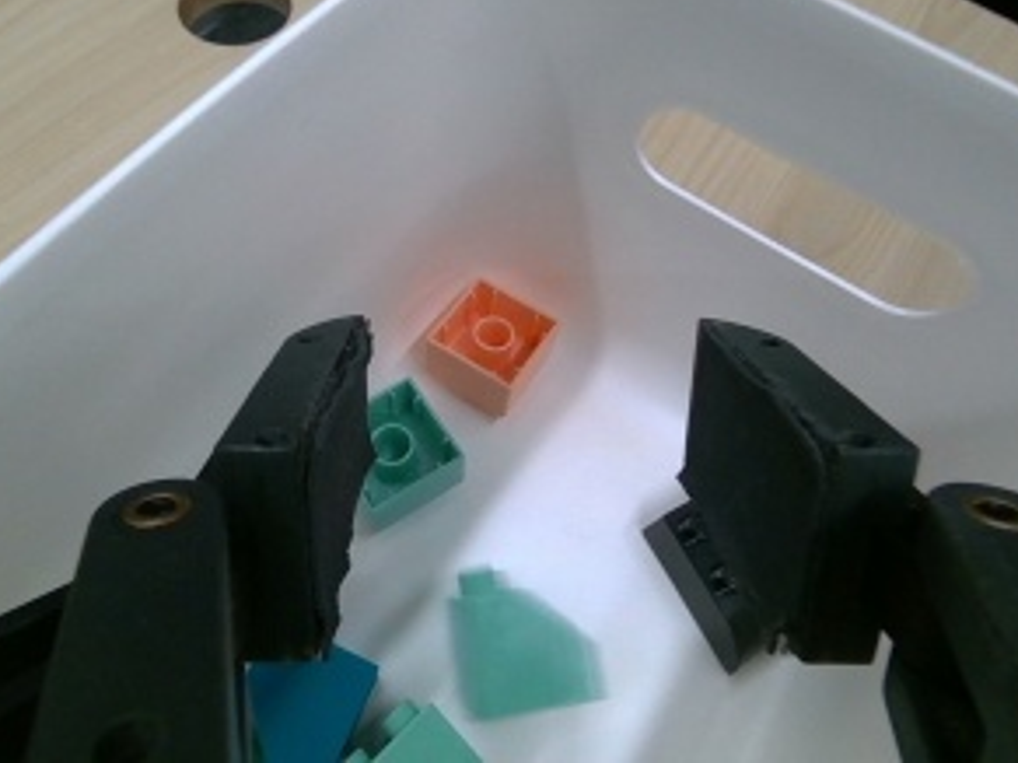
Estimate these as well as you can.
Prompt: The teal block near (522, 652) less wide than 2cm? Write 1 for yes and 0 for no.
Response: 0

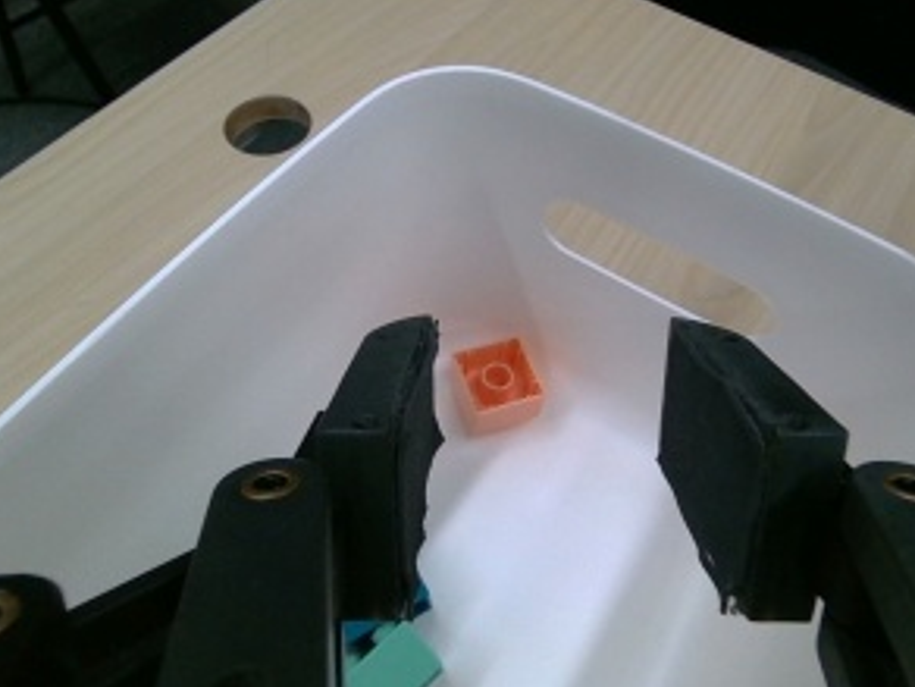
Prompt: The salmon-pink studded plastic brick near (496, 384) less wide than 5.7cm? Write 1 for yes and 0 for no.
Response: 1

